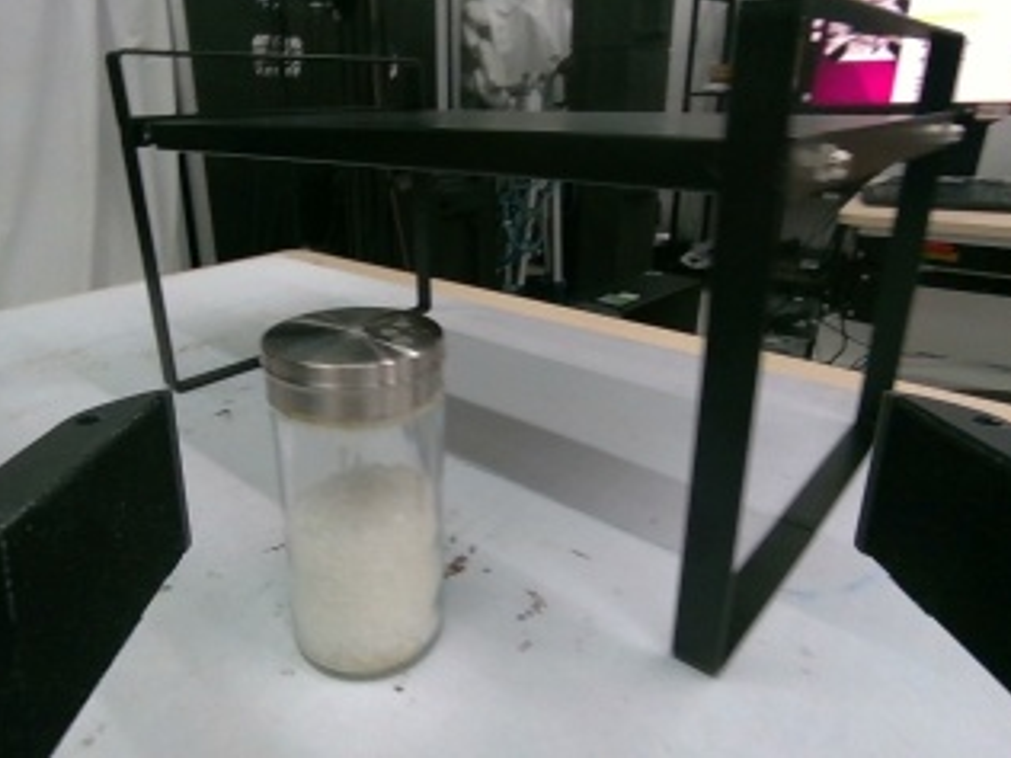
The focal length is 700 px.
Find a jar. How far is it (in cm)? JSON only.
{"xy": [359, 484], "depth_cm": 17.9}
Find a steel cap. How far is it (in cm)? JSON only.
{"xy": [350, 347], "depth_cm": 17.6}
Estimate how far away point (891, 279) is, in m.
0.321
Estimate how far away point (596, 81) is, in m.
2.157
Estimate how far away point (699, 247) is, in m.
3.213
